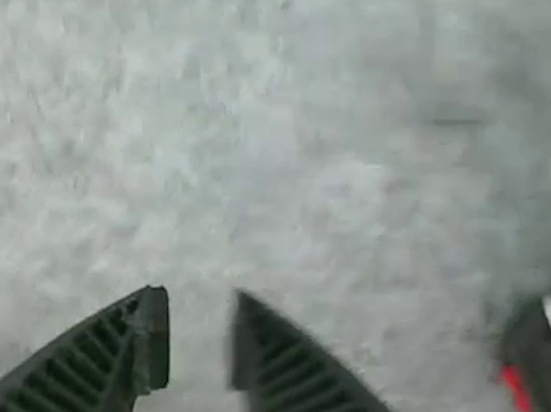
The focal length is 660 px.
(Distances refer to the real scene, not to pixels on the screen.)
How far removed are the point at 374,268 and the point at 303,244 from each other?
0.088ft

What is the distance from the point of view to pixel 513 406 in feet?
0.874

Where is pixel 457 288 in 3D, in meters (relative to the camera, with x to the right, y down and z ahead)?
(0.064, 0.029, 0.243)

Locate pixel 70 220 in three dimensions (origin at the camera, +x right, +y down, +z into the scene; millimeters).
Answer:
(-69, 5, 220)

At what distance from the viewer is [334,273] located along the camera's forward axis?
0.776 ft

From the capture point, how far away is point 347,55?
20.7 cm

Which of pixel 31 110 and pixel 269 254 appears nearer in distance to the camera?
pixel 31 110

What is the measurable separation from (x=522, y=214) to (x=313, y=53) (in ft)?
0.298

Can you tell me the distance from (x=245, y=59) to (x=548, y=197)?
0.111 meters

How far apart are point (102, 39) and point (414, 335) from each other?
0.151 m

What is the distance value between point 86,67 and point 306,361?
0.129 metres

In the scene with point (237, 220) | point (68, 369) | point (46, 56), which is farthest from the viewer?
point (237, 220)

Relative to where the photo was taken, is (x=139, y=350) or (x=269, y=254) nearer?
(x=139, y=350)

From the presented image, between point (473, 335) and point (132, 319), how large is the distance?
0.165 meters

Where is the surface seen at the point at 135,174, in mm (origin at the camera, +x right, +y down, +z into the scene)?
(-46, -10, 216)

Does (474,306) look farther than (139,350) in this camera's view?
Yes

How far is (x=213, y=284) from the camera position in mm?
234

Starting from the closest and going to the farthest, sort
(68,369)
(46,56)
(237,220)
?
(68,369), (46,56), (237,220)

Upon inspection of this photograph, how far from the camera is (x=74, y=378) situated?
101mm

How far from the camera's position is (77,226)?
0.221 meters

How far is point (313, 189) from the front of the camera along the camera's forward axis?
22.3 cm

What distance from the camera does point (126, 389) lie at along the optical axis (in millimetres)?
112

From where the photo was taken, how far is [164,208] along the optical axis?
8.71 inches
